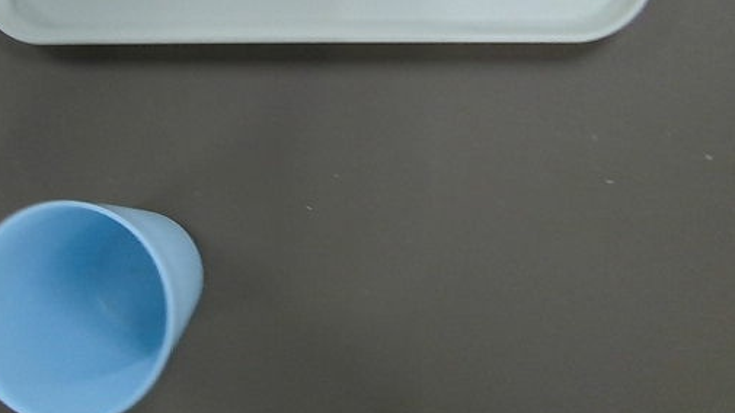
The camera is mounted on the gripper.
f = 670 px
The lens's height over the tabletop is 307 mm.
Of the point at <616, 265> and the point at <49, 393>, the point at <616, 265> is lower.
